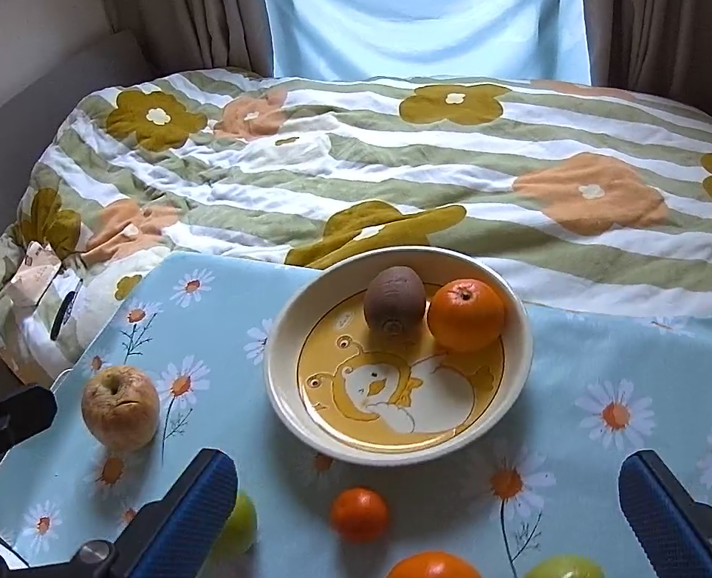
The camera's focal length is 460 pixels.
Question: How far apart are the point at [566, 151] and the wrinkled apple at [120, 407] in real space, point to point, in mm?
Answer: Close to 893 mm.

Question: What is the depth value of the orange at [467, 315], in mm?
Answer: 312 mm or so.

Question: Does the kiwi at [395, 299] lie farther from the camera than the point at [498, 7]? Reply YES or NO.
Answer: NO

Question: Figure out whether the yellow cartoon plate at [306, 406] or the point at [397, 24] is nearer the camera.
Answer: The yellow cartoon plate at [306, 406] is closest.

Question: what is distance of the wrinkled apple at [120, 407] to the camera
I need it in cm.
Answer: Somewhere near 31.0 cm.

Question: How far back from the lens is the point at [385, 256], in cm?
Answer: Around 39.6 cm.

